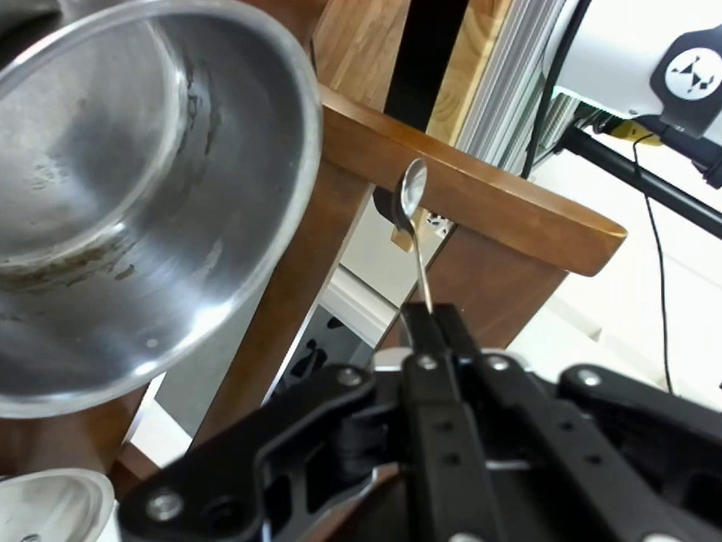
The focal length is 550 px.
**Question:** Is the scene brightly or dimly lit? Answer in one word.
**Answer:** Brightly.

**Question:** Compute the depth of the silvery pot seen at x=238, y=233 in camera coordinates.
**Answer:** The silvery pot seen at x=238, y=233 sits 9.9 inches from the camera.

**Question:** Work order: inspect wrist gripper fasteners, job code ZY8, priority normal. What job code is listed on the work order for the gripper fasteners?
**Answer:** The job code listed is ZY8.

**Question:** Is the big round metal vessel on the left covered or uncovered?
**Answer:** It is uncovered, with its inside in plain view.

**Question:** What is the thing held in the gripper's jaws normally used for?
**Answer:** It is a spoon, normally used for eating, stirring or scooping food.

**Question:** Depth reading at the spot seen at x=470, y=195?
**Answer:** The picture puts the spot seen at x=470, y=195 at a depth of 12.9 inches.

